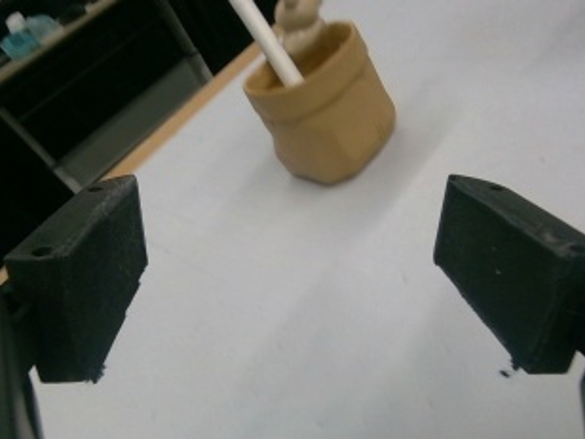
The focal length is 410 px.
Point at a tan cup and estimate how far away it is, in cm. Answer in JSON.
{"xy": [327, 116], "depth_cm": 23.6}
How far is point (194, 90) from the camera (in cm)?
183.9
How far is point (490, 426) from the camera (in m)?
0.144
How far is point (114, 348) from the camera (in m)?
0.256
